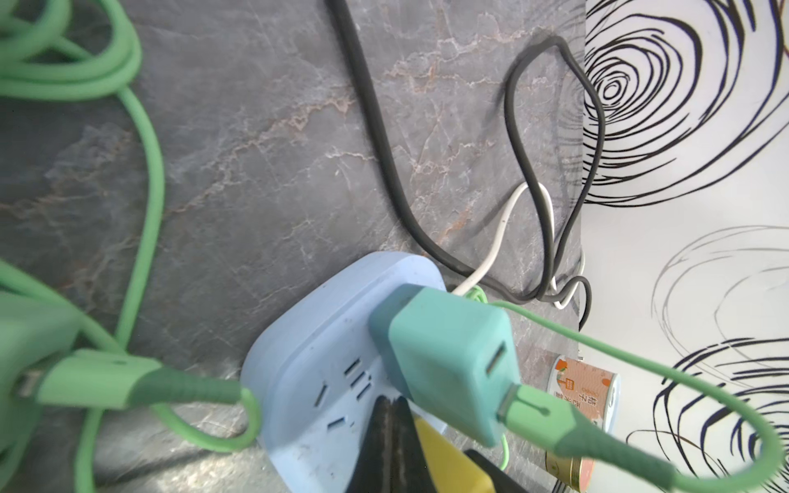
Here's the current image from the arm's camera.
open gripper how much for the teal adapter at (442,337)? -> 5.0 centimeters
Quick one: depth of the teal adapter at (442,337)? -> 8.4 centimeters
